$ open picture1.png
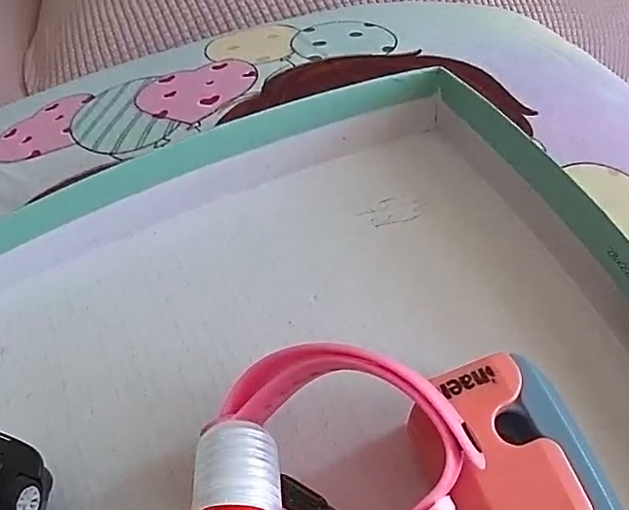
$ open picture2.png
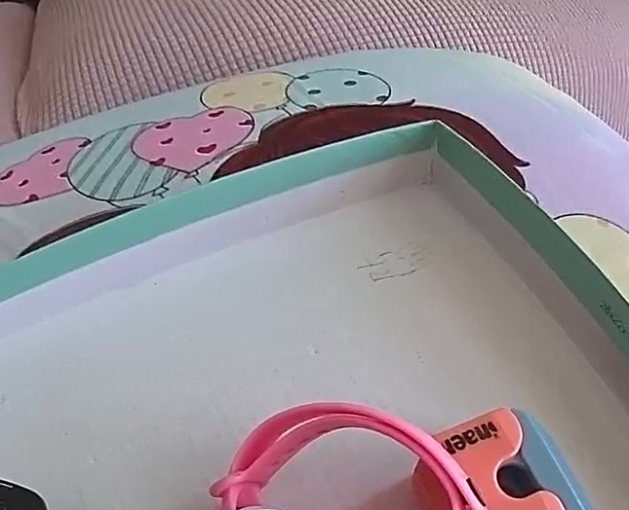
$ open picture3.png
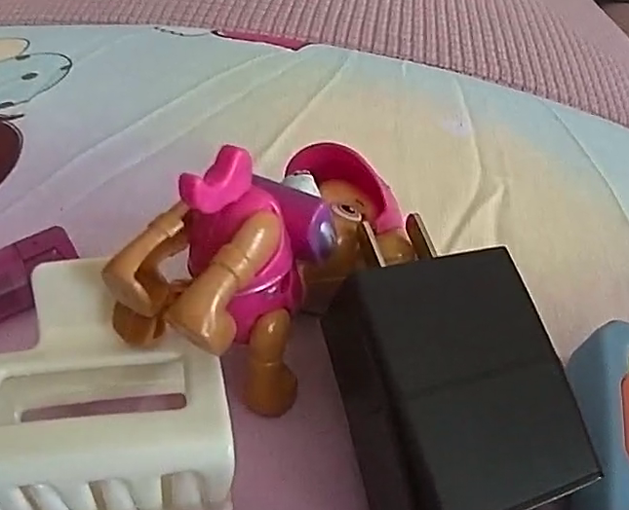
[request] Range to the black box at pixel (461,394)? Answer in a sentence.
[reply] The z-distance from the camera to the black box at pixel (461,394) is 10.2 centimetres.
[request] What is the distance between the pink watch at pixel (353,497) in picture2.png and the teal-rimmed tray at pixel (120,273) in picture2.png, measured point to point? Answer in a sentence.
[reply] Going straight from the pink watch at pixel (353,497) in picture2.png to the teal-rimmed tray at pixel (120,273) in picture2.png covers 12.0 centimetres.
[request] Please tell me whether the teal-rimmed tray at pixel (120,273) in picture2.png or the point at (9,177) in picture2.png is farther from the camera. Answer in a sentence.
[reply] Checking the teal-rimmed tray at pixel (120,273) in picture2.png against the point at (9,177) in picture2.png, the farther from the camera turns out to be the point at (9,177) in picture2.png.
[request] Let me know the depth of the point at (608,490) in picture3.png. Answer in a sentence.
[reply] The camera's distance to the point at (608,490) in picture3.png comes out to 10.6 centimetres.
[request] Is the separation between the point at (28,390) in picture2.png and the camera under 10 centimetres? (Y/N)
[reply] N
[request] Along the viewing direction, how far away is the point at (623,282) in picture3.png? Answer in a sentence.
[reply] The point at (623,282) in picture3.png has a depth from the camera of 17.8 centimetres.
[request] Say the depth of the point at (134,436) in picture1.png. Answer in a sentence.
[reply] The depth of the point at (134,436) in picture1.png is 16.6 centimetres.
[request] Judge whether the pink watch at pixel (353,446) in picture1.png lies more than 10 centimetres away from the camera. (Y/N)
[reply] Y
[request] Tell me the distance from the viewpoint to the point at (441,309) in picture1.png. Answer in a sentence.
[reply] The point at (441,309) in picture1.png sits 19.0 centimetres from the camera.
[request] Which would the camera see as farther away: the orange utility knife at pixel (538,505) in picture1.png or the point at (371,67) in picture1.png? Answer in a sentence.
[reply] Between the orange utility knife at pixel (538,505) in picture1.png and the point at (371,67) in picture1.png, the object deeper in the scene is the point at (371,67) in picture1.png.
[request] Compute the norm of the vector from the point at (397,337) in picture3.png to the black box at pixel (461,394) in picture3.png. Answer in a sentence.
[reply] The distance separating the point at (397,337) in picture3.png and the black box at pixel (461,394) in picture3.png is roughly 1.5 centimetres.
